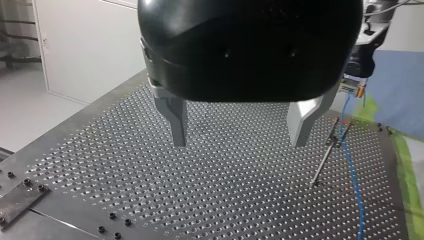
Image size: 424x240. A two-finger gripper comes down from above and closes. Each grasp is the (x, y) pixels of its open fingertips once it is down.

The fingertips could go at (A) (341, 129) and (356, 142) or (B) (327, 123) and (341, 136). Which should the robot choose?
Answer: B

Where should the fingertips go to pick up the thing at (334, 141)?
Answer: [[324, 124], [343, 131]]

